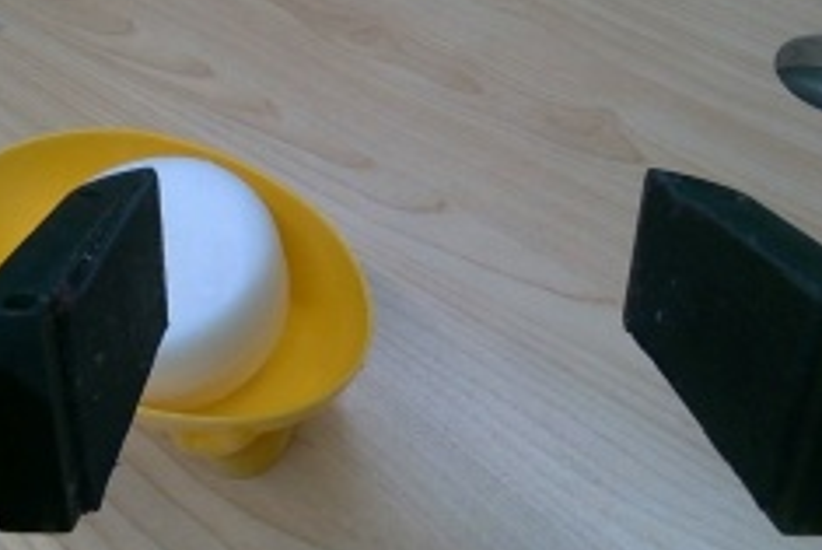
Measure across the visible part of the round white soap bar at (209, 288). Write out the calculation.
True size ≈ 6.2 cm
Opposite edges: (194, 160), (222, 393)
Apparent size = sqrt((222 - 194)^2 + (393 - 160)^2) = 235 px
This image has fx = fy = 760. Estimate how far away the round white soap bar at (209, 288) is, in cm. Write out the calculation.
Distance from the camera = focal length * true size / apparent size = 760 * 6.2 / 235 = 20.1 cm
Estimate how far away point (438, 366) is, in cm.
23.4
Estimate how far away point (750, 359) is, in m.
0.081
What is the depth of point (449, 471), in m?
0.214
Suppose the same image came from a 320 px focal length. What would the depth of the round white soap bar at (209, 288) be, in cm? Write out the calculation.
Distance from the camera = focal length * true size / apparent size = 320 * 6.2 / 235 = 8.4 cm
